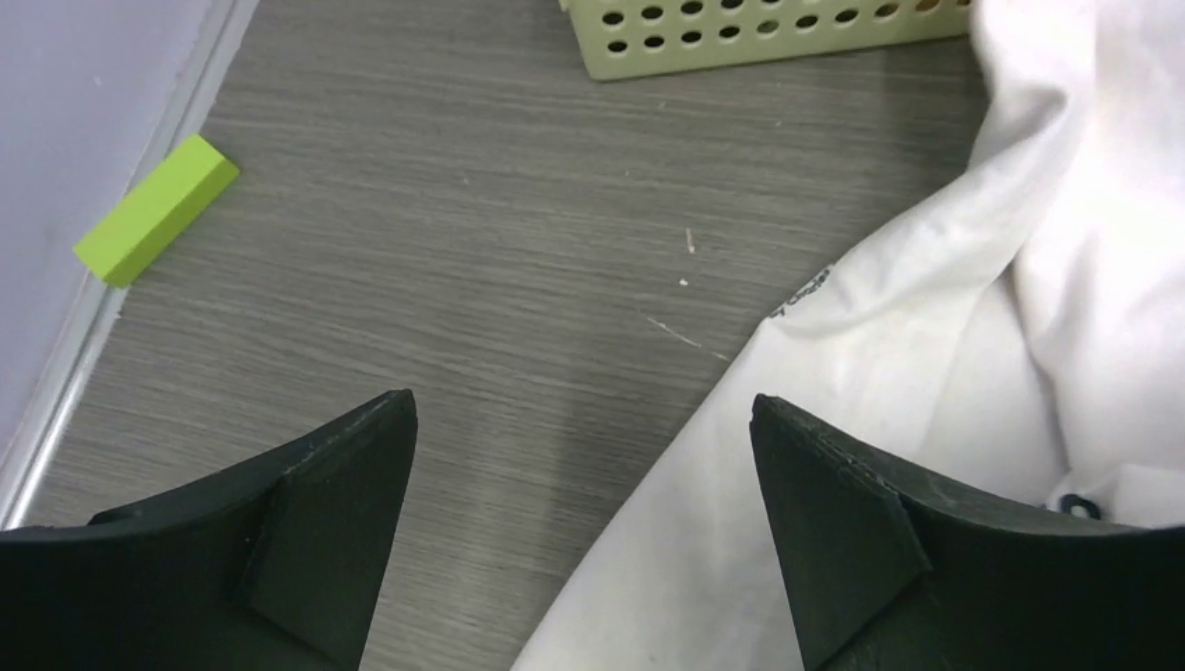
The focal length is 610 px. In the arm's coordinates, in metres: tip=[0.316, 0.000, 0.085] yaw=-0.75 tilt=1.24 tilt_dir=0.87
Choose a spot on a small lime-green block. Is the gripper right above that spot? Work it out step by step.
Small lime-green block: at (179, 189)
Spot straight below the gripper: (611, 459)
Error right in the picture: about -0.188 m
Error up in the picture: about 0.121 m
Picture right, in the arm's axes = (cos(yaw), sin(yaw)) = (cos(-0.75), sin(-0.75)) = (0.732, -0.682)
Picture up, in the arm's axes = (-sin(yaw), cos(yaw)) = (0.682, 0.732)
Move = error right * picture right + error up * picture up = -0.188 * (0.732, -0.682) + 0.121 * (0.682, 0.732) = (-0.055, 0.217) m
Goal = tip + move = (0.316, 0.000) + (-0.055, 0.217) = (0.261, 0.217) m
Distance to move = sqrt((-0.055)^2 + 0.217^2) = 0.224 m
Lined up (within 0.02 m)? 0.224 >= 0.02, so no
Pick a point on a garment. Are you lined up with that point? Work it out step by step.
Garment: at (981, 343)
Spot straight below the gripper: (611, 459)
Error right in the picture: about 0.130 m
Error up in the picture: about 0.035 m
Picture right, in the arm's axes = (cos(yaw), sin(yaw)) = (cos(-0.75), sin(-0.75)) = (0.732, -0.682)
Picture up, in the arm's axes = (-sin(yaw), cos(yaw)) = (0.682, 0.732)
Move = error right * picture right + error up * picture up = 0.130 * (0.732, -0.682) + 0.035 * (0.682, 0.732) = (0.119, -0.063) m
Goal = tip + move = (0.316, 0.000) + (0.119, -0.063) = (0.435, -0.063) m
Distance to move = sqrt(0.119^2 + (-0.063)^2) = 0.135 m
Lined up (within 0.02 m)? 0.135 >= 0.02, so no
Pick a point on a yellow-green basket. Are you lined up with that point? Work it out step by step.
Yellow-green basket: at (643, 38)
Spot straight below the gripper: (611, 459)
Error right in the picture: about 0.019 m
Error up in the picture: about 0.159 m
Picture right, in the arm's axes = (cos(yaw), sin(yaw)) = (cos(-0.75), sin(-0.75)) = (0.732, -0.682)
Picture up, in the arm's axes = (-sin(yaw), cos(yaw)) = (0.682, 0.732)
Move = error right * picture right + error up * picture up = 0.019 * (0.732, -0.682) + 0.159 * (0.682, 0.732) = (0.122, 0.103) m
Goal = tip + move = (0.316, 0.000) + (0.122, 0.103) = (0.438, 0.103) m
Distance to move = sqrt(0.122^2 + 0.103^2) = 0.160 m
Lined up (within 0.02 m)? 0.160 >= 0.02, so no
